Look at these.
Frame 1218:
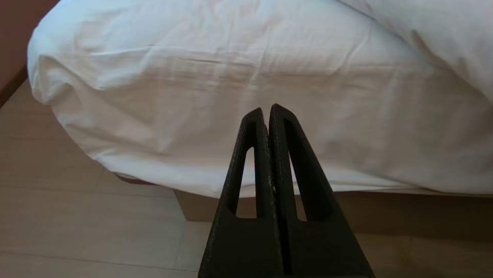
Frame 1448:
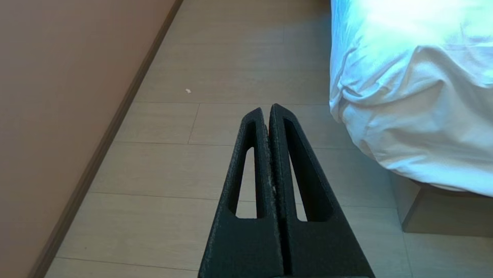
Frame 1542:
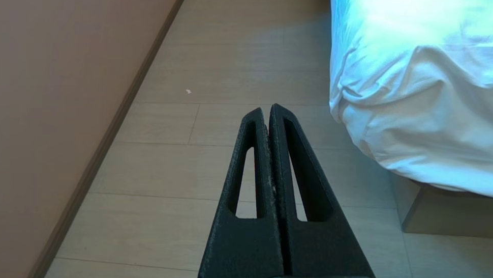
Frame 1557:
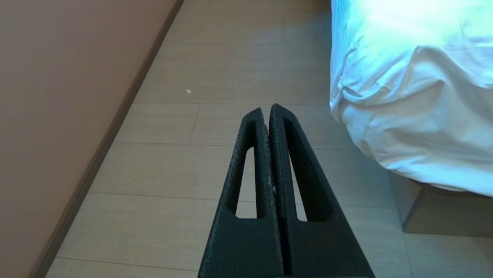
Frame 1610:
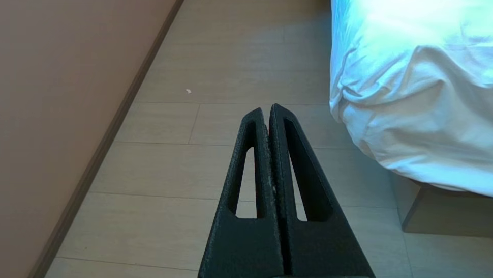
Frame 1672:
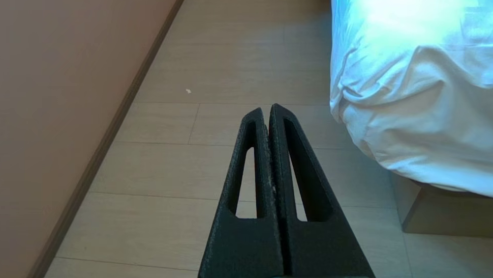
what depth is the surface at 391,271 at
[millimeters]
Approx. 747mm
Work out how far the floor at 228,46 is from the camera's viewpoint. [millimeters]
Approx. 1456mm
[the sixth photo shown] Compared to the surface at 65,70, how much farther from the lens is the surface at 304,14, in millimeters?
Approx. 736mm
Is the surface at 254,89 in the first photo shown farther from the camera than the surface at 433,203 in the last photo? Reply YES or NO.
NO
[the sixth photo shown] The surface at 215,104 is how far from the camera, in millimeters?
Approx. 1195mm
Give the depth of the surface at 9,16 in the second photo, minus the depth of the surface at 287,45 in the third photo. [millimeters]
-752mm
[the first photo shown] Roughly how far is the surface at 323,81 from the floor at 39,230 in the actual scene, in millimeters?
Approx. 871mm
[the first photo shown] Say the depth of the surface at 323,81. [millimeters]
Approx. 436mm
